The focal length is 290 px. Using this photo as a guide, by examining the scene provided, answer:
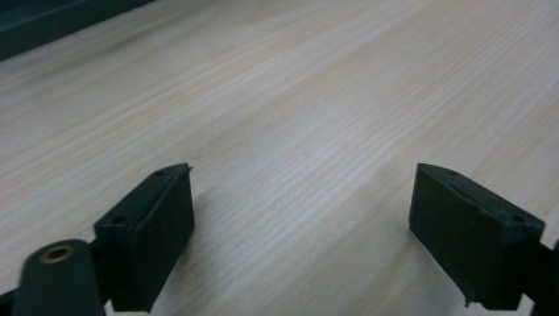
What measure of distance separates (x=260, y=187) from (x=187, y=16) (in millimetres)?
116

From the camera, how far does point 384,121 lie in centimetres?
13.2

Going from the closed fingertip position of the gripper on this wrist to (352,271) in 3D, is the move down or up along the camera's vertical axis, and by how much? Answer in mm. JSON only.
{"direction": "down", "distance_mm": 32}

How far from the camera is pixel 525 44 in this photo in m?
0.165

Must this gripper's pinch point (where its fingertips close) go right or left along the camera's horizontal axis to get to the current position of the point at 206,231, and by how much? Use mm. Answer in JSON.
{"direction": "left", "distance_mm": 36}

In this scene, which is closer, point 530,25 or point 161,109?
point 161,109

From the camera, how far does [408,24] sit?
0.556ft

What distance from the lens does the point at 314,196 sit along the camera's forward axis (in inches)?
4.41

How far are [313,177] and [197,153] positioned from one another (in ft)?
0.161

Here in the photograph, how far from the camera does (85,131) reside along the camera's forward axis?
12.2 centimetres

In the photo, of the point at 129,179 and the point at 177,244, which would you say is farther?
the point at 129,179

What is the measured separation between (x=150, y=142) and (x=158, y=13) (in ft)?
0.294

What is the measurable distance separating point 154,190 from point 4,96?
0.380ft

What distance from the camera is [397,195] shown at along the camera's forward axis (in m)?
0.114

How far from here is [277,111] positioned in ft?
0.434

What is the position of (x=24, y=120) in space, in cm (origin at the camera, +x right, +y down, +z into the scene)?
(-11.1, -1.7, 12.4)

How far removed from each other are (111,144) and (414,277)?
129 millimetres

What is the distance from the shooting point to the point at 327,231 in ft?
0.346

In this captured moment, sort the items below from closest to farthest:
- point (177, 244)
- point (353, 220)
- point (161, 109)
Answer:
1. point (177, 244)
2. point (353, 220)
3. point (161, 109)

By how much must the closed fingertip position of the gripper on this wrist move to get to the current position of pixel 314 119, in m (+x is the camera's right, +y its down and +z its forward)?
(0.006, -0.025, 0.018)

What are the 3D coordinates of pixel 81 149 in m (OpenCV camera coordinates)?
(-0.082, -0.004, 0.118)

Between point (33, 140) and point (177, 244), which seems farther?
point (33, 140)

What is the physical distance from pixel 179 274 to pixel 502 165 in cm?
13.8

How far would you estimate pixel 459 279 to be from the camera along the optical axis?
0.239ft

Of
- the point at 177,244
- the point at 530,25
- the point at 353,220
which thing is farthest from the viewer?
the point at 530,25

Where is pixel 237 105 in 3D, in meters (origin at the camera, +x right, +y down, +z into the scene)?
(-0.019, -0.024, 0.133)

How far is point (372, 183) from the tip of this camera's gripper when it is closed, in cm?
2.8
